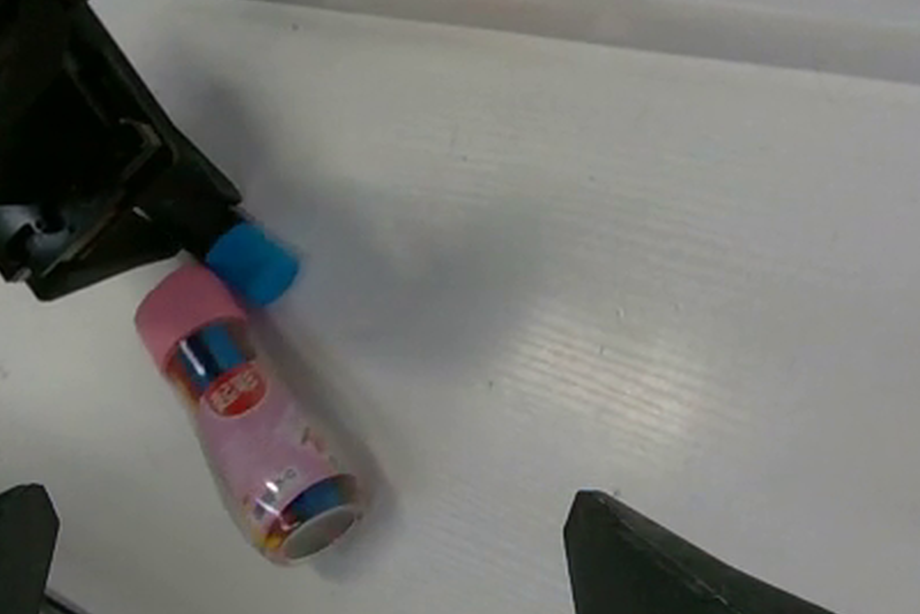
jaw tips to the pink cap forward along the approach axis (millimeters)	176
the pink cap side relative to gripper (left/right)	left
